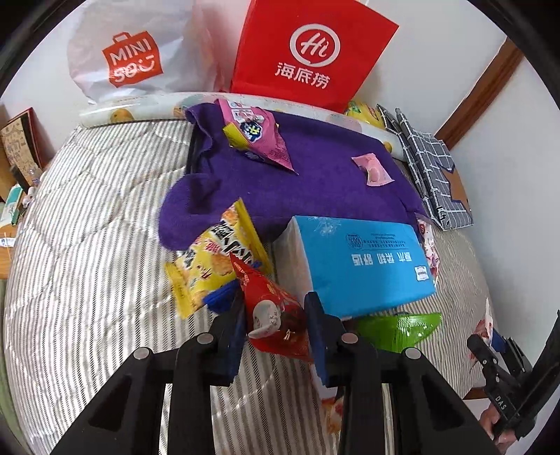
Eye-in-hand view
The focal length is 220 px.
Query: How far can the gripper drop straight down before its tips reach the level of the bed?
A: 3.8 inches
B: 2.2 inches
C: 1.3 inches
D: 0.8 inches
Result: B
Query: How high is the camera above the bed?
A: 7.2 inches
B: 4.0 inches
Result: A
